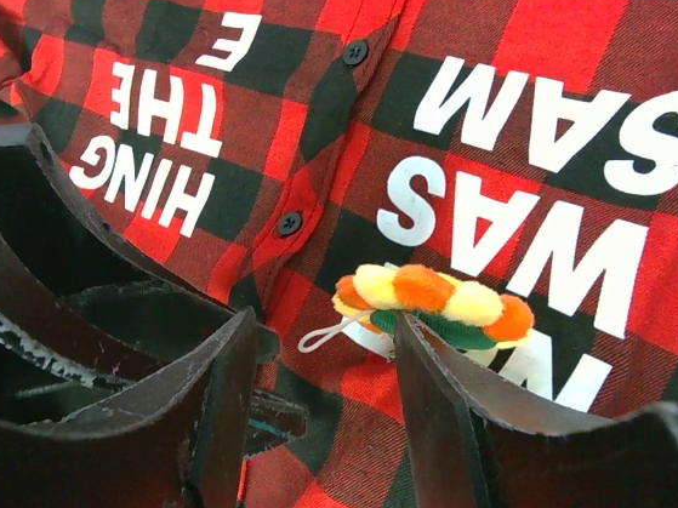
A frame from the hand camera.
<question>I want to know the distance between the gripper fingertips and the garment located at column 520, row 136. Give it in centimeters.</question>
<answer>Roughly 10.0 centimeters.</answer>
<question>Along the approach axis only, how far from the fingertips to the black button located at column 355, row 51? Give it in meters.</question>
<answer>Roughly 0.127 meters ahead of the tips.</answer>
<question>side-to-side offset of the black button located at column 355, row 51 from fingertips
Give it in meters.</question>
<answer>0.014 meters to the right to line up with the black button located at column 355, row 51.</answer>
